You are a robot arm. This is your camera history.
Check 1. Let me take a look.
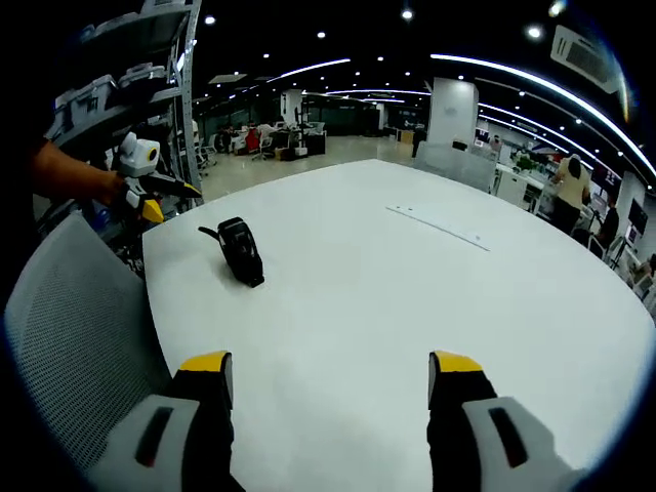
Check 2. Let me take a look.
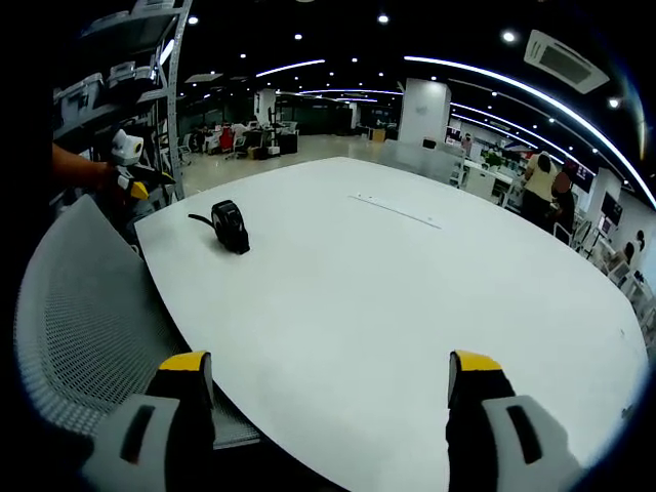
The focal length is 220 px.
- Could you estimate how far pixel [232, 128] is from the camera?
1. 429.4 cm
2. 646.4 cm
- 1
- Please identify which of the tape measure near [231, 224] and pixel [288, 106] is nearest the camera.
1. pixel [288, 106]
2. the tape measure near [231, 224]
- 2
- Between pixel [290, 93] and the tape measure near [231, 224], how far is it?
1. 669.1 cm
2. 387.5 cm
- 1
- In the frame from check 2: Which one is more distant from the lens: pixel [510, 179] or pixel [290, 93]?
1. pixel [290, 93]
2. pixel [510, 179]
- 1
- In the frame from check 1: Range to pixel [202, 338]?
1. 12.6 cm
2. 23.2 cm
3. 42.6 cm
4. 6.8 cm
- 2
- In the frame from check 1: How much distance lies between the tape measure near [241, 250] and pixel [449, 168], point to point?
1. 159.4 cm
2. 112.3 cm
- 2
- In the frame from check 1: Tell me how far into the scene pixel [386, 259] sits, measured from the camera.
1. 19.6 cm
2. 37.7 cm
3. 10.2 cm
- 2
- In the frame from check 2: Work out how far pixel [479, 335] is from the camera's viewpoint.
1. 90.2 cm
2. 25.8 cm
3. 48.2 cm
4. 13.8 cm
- 2
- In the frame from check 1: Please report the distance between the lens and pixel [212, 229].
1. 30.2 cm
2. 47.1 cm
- 2
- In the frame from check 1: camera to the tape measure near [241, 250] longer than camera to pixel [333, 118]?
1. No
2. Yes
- 1
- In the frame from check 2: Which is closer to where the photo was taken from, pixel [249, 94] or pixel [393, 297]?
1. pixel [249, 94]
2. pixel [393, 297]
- 2
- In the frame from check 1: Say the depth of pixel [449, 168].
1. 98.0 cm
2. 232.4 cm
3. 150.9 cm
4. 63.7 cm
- 1
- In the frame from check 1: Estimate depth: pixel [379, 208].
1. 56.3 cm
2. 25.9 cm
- 1
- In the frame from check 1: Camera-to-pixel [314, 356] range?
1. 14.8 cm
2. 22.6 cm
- 2
